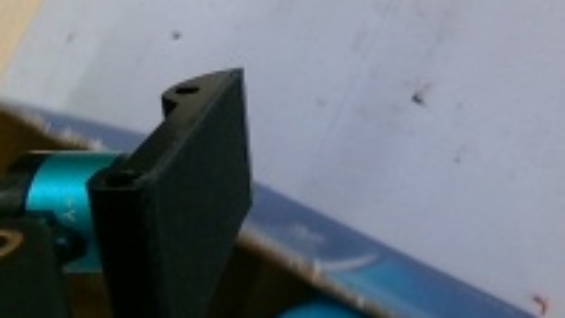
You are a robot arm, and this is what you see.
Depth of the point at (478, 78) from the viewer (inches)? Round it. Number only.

14

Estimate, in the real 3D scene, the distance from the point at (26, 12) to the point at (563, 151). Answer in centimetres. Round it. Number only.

36

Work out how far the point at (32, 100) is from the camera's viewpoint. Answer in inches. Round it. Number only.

16

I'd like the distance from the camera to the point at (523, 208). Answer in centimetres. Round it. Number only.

34

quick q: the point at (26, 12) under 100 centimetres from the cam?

Yep

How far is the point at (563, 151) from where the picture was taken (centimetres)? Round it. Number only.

34

